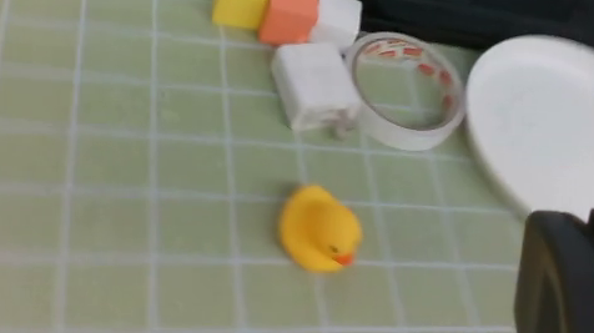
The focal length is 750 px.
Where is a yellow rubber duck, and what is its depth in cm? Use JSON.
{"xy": [318, 228], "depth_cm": 42.8}
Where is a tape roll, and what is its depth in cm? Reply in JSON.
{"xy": [389, 46], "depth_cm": 56.1}
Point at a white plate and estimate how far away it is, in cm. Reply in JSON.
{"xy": [573, 135], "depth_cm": 57.4}
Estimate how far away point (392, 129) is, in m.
0.51
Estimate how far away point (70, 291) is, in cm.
39.8
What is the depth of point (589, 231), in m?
0.10
